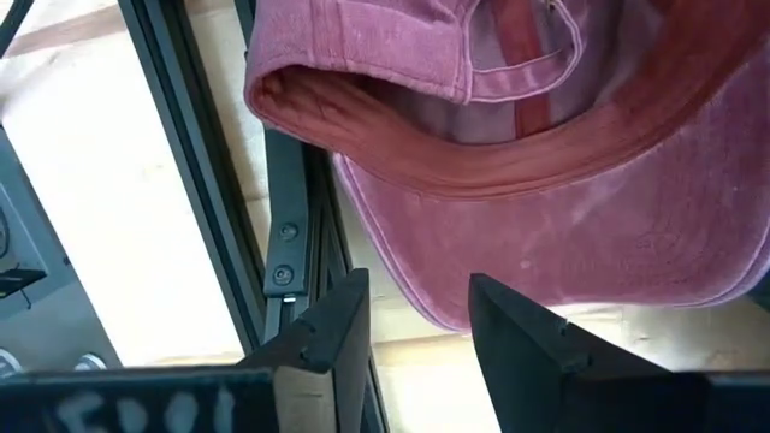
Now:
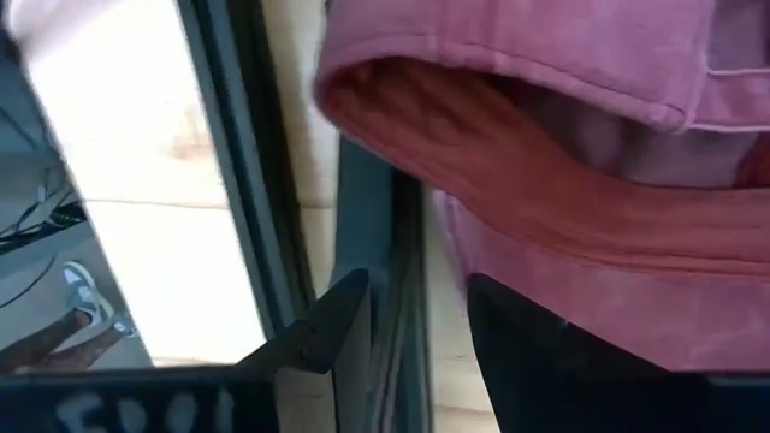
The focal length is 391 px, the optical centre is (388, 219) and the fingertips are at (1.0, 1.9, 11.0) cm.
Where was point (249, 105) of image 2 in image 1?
[200, 125]
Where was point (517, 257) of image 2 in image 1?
[399, 199]
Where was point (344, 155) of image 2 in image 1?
[270, 151]
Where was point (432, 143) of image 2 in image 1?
[328, 125]
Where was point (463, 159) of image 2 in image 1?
[350, 134]
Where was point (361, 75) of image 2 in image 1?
[274, 88]
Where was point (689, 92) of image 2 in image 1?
[465, 79]
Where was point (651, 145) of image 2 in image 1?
[461, 117]
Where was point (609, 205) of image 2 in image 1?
[449, 158]
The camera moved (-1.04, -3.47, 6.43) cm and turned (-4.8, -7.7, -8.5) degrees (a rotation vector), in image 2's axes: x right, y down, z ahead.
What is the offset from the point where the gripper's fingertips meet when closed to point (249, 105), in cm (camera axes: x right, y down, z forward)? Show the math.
Same point in image 1: (200, 125)
Lens distortion: small
With the camera's turn undone = (200, 125) rotated by (4.8, 7.7, 8.5) degrees = (275, 73)
Disparity in y = 73 - 105 = -32 px
Pixels from centre = 73 - 219 = -146 px
Depth = (focal length × move down - pixels from centre × move ahead) / disparity = (391 × (-3.47) - (-146) × 6.43) / (-32) = (-1356.77 - (-938.78)) / (-32) = -417.99 / (-32) = 13.1 cm
Right of the camera = (x - centre x) × depth / focal length = (249 - 388) × 13.1 / 391 = -4.7 cm
Down from the camera = (y - centre y) × depth / focal length = (105 - 219) × 13.1 / 391 = -3.8 cm
Offset = (right, down, depth) - fingertips = (-4.7, -3.8, 13.1) - (1.0, 1.9, 11.0) = (-5.7, -5.7, 2.1) cm
Would closing now pinch that exact spot? no
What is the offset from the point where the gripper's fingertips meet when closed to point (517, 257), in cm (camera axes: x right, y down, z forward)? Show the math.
Same point in image 1: (399, 199)
Lens distortion: small
With the camera's turn undone = (399, 199) rotated by (4.8, 7.7, 8.5) degrees = (458, 171)
Disparity in y = 171 - 257 = -86 px
Pixels from centre = 171 - 219 = -48 px
Depth = (focal length × move down - pixels from centre × move ahead) / disparity = (391 × (-3.47) - (-48) × 6.43) / (-86) = (-1356.77 - (-308.64)) / (-86) = -1048.13 / (-86) = 12.2 cm
Right of the camera = (x - centre x) × depth / focal length = (517 - 388) × 12.2 / 391 = 4.0 cm
Down from the camera = (y - centre y) × depth / focal length = (257 - 219) × 12.2 / 391 = 1.2 cm
Offset = (right, down, depth) - fingertips = (4.0, 1.2, 12.2) - (1.0, 1.9, 11.0) = (3.0, -0.7, 1.2) cm
Would closing now pinch that exact spot? maybe
